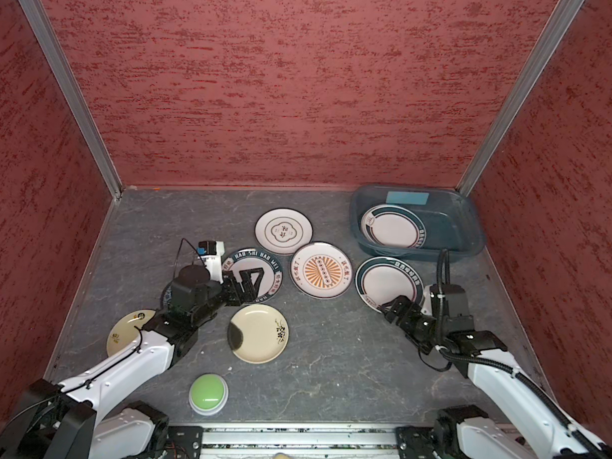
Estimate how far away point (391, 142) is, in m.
1.130
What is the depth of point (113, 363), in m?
0.514
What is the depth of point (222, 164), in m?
1.199
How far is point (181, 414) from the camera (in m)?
0.796
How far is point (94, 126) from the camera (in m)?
1.092
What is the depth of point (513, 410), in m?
0.514
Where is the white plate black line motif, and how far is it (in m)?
(283, 230), 1.126 m
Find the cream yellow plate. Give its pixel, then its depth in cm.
(266, 331), 91.7 cm
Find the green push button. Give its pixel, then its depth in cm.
(208, 393), 80.1 cm
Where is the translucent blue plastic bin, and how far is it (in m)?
(455, 231), 1.137 m
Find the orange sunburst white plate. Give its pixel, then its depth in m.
(318, 268), 1.036 m
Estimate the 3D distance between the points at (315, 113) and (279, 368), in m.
0.698
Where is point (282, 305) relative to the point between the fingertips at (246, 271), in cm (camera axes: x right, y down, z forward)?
8.6, 10.7, 11.8
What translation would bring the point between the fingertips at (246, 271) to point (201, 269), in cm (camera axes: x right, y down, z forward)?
-7.2, -2.7, -17.2
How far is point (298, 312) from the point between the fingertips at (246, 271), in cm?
20.8
